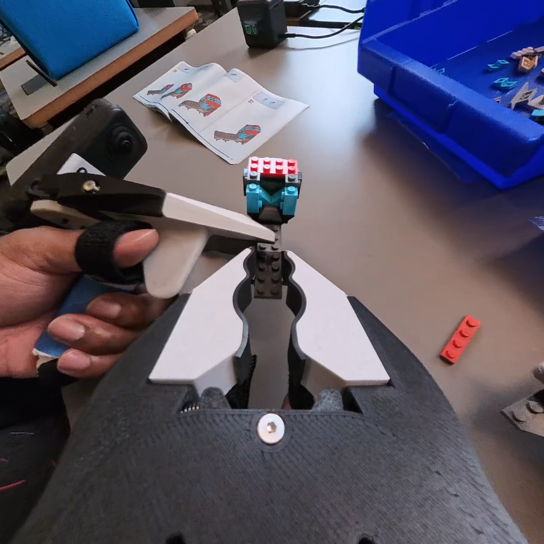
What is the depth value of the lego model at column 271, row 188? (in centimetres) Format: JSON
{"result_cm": 15.0}
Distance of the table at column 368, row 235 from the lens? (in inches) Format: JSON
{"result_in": 7.4}
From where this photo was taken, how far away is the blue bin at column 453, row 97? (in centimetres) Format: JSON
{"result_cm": 16.3}
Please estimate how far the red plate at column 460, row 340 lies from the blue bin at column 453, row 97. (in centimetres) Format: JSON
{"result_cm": 16.8}
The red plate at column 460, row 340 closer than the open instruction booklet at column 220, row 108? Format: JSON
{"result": true}
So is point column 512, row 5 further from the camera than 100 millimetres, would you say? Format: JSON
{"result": true}
